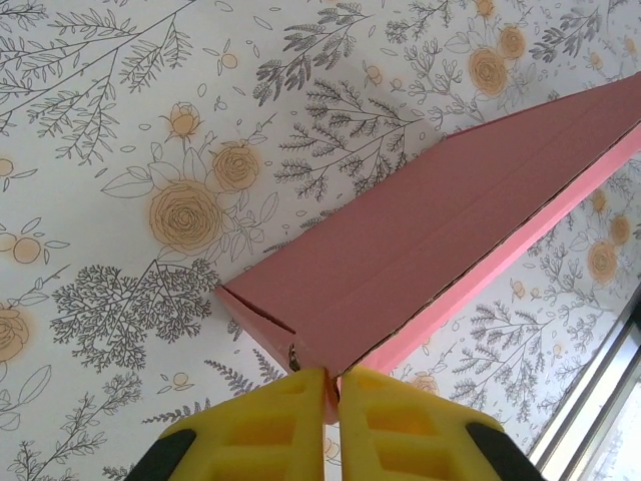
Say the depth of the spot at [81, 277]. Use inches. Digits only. 7.9
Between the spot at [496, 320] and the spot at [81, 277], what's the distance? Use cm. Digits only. 28.4
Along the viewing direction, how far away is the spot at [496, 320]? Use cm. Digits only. 30.4
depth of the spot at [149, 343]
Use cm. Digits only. 21.2
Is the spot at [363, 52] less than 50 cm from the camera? Yep.
